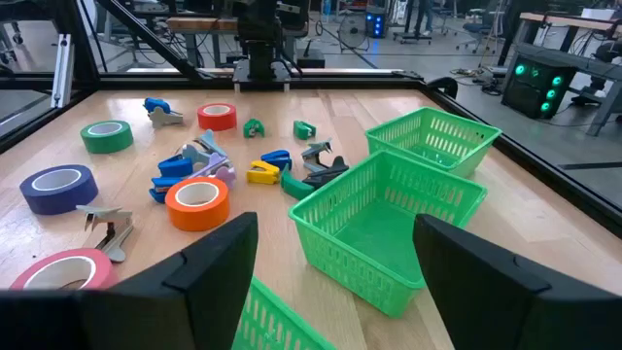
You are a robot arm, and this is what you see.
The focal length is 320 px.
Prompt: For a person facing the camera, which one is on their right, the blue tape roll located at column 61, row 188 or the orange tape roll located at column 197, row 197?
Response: the blue tape roll

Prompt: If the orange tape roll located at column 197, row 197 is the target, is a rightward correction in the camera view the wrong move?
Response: yes

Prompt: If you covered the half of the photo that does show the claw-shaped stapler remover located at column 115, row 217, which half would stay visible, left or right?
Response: right

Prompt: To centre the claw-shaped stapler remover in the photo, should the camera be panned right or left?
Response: left

